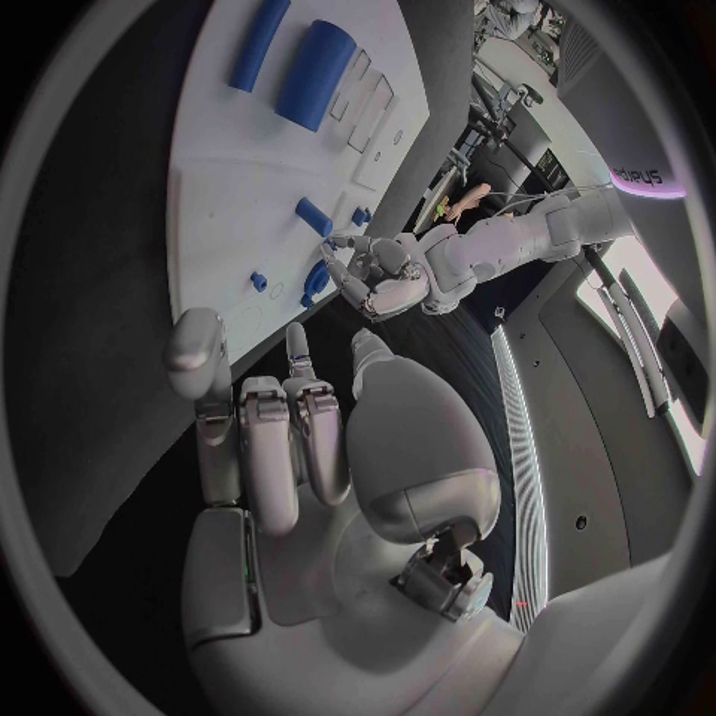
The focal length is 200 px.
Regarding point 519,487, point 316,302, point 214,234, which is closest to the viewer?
point 214,234

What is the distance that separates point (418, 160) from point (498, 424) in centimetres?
180.0

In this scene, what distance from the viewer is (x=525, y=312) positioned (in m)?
2.244

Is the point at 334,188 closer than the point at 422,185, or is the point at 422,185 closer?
the point at 334,188

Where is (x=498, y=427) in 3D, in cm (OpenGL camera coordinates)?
(128.2, -49.3, -144.9)

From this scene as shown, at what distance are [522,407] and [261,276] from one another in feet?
7.540

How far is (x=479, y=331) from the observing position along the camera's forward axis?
2.665m

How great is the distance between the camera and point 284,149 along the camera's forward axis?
123 millimetres

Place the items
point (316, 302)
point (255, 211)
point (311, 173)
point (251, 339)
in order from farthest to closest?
1. point (316, 302)
2. point (251, 339)
3. point (311, 173)
4. point (255, 211)

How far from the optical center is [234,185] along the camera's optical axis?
10.1cm

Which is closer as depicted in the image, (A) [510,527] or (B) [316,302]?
(B) [316,302]

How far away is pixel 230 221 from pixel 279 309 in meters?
0.188

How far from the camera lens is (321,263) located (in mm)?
314

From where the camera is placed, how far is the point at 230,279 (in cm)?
15.0

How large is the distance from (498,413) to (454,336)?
0.768m

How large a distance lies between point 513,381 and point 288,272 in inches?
102.20

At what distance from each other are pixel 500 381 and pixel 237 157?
2787 millimetres

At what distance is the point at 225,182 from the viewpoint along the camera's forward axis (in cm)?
9.4

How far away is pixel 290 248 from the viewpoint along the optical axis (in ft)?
0.683

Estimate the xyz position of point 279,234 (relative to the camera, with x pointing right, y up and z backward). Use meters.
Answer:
(-0.073, 0.097, -0.175)

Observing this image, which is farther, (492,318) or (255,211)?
(492,318)

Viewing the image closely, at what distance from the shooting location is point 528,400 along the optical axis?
1.555 metres

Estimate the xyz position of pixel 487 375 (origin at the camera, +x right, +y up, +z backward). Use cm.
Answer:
(147.2, -15.4, -191.6)
